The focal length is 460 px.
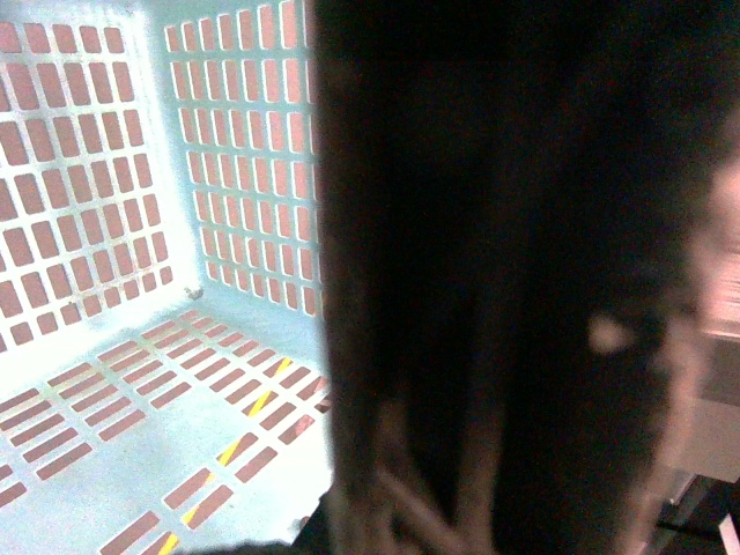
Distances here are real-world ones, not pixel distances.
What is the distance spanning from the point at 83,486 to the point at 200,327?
0.119 metres

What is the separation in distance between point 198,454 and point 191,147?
187 millimetres

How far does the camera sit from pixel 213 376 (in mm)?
278

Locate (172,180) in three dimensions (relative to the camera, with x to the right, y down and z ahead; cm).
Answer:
(-13.2, -6.9, 30.7)

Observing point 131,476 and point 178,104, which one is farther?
point 178,104

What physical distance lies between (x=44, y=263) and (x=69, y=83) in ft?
0.339

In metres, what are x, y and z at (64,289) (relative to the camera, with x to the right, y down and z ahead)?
(-0.187, 0.003, 0.280)

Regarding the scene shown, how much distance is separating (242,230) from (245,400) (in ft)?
0.359

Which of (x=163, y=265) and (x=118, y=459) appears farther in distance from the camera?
(x=163, y=265)

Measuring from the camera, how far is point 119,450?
23.5 centimetres

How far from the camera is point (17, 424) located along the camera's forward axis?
250mm

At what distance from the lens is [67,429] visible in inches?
9.70

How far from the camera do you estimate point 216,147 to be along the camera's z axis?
286 millimetres

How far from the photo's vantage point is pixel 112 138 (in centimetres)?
28.0

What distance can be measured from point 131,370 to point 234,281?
0.086 m

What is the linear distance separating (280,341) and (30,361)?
0.148 meters

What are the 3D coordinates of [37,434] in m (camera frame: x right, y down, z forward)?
(-0.178, 0.080, 0.245)

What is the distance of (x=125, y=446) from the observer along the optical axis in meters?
0.237

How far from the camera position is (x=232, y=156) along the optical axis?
11.16 inches

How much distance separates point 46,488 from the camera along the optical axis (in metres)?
0.218
